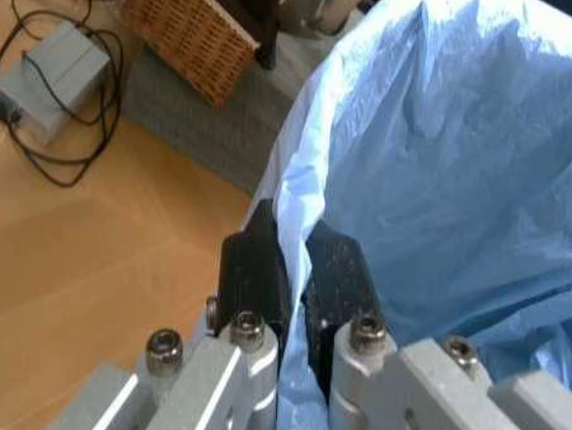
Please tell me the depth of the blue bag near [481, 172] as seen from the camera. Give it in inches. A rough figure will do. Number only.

8

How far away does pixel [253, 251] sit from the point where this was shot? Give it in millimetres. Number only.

110

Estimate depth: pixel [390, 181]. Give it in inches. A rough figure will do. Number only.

7

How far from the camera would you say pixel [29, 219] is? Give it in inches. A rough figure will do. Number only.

30

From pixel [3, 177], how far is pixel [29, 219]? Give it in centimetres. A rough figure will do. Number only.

9

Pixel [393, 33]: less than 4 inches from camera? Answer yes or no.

no

